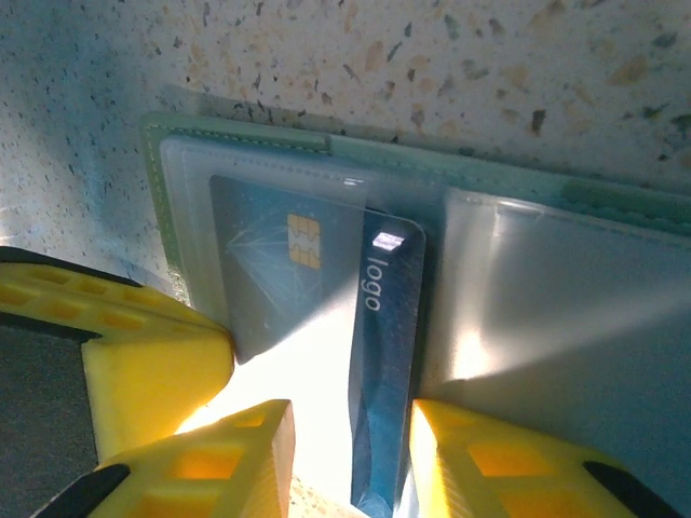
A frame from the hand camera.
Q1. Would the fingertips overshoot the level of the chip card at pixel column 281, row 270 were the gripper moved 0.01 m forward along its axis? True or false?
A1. false

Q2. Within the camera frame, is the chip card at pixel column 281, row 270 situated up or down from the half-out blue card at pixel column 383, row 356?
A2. up

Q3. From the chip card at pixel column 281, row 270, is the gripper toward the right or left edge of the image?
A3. right

